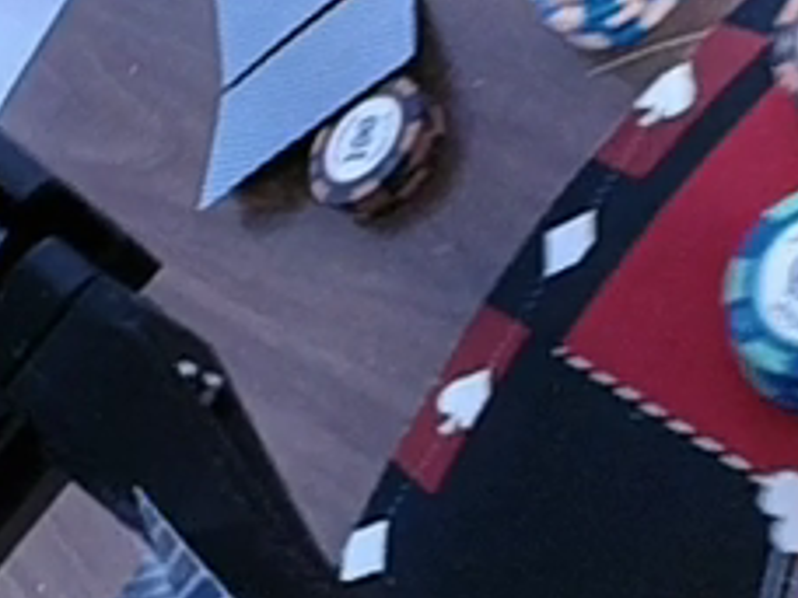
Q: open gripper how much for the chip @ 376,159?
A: Just about 3.9 centimeters.
